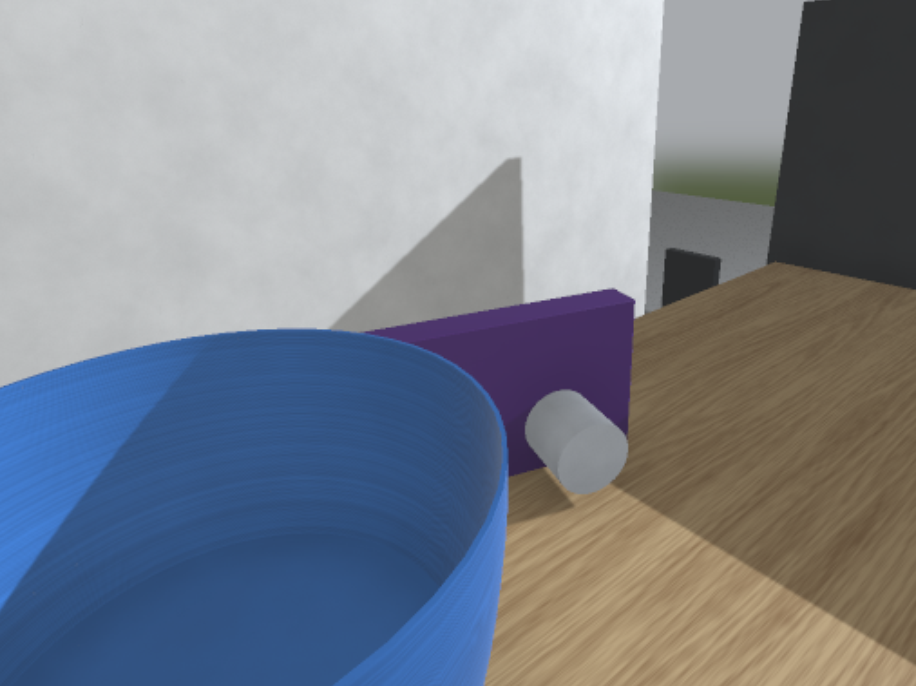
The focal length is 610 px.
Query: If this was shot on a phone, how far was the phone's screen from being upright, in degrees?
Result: ~24°
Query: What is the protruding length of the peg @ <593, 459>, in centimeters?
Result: ~4.5 centimetres
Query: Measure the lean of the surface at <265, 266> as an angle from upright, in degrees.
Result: ~0°
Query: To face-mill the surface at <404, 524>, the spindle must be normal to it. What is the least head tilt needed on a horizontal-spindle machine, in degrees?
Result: ~12°
